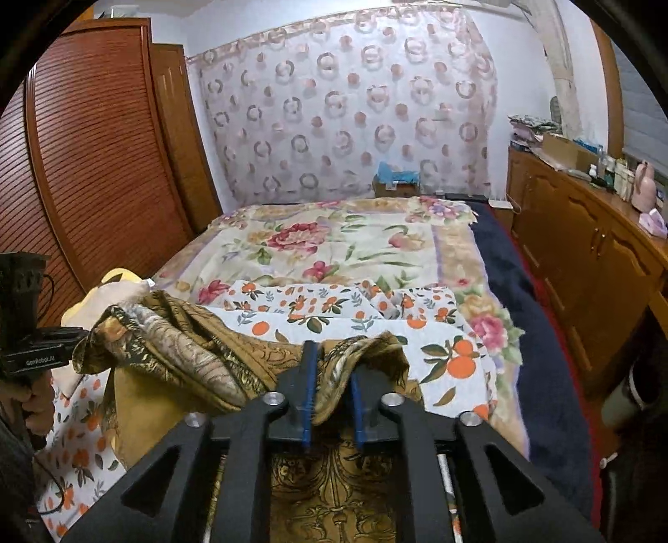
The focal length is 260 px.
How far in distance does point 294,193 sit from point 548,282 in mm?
1890

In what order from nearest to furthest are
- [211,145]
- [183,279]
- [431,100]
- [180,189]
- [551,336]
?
[551,336] < [183,279] < [180,189] < [431,100] < [211,145]

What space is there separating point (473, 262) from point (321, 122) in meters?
1.516

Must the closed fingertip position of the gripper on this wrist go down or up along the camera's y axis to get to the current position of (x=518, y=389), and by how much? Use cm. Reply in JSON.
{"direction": "down", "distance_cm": 17.2}

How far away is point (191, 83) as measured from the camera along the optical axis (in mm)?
1510

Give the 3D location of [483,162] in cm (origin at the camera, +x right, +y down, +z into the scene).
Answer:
(106.8, -85.1, 156.8)

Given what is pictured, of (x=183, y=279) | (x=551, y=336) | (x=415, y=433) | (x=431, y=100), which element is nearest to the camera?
(x=415, y=433)

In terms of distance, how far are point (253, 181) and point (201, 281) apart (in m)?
1.496

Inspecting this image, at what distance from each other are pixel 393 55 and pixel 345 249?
58.85 inches

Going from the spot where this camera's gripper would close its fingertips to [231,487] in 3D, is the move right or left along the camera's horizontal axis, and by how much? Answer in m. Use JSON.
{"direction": "left", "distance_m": 0.027}

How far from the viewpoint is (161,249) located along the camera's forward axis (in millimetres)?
1031

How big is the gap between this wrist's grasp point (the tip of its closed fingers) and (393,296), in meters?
0.507

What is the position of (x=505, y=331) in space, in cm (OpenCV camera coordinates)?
(37.4, 11.1, 49.2)

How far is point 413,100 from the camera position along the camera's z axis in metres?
1.444

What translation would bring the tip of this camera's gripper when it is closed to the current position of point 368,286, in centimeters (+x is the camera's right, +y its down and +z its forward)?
(8.3, -2.2, 54.7)

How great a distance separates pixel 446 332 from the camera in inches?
10.85

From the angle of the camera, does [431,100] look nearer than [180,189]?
No

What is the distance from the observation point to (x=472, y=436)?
0.064m

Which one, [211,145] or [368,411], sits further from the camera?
[211,145]

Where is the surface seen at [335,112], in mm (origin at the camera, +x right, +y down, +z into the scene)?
(-1, -1177, 1606)

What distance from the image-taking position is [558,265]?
1030 millimetres

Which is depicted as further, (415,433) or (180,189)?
(180,189)

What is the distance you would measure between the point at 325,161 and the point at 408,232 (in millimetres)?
1197

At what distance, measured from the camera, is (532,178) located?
1.218 meters

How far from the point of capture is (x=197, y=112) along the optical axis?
165.0 centimetres

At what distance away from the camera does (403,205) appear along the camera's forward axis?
1.146 m

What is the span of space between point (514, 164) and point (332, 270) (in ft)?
5.390
